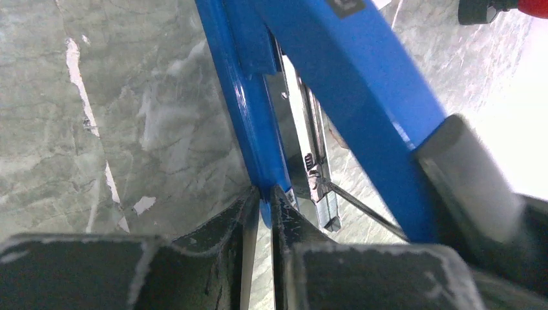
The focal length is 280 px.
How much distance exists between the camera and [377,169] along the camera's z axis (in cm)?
8.0

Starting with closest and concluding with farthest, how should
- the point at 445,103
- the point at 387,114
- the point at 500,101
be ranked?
the point at 387,114 → the point at 445,103 → the point at 500,101

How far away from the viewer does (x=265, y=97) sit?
0.127 metres

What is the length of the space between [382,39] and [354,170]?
0.148 metres

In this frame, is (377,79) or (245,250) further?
(245,250)

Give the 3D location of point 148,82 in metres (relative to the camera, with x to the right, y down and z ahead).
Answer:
(-0.045, -0.027, 0.101)

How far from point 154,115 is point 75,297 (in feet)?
0.281

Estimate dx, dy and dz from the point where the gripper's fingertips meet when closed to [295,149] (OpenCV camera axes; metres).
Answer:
(0.017, -0.021, -0.014)

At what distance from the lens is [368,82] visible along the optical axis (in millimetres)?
72

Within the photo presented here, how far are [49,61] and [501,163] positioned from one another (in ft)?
2.344

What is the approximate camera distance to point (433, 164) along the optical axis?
70 millimetres

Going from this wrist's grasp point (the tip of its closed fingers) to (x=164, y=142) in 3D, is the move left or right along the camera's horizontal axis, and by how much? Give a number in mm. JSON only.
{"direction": "left", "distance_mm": 38}

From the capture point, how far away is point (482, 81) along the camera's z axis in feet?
1.169

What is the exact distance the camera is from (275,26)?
3.26 inches

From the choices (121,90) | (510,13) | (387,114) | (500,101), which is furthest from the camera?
(500,101)

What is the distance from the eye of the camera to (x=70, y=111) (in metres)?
0.088

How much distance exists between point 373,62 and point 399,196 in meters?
0.038

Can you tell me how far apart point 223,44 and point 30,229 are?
0.305 feet

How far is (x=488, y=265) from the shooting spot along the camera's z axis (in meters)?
0.069

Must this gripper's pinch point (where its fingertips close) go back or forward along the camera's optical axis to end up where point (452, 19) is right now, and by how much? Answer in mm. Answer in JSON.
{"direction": "forward", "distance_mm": 96}

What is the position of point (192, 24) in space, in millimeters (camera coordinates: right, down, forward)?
(-30, -50, 104)

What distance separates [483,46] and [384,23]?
0.329 meters

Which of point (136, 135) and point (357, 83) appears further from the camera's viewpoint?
point (136, 135)

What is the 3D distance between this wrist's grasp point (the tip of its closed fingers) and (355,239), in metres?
0.149

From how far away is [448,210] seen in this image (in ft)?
0.232

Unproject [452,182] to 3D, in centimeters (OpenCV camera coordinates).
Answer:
(4.5, 0.6, 7.0)

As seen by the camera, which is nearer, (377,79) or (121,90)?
(377,79)
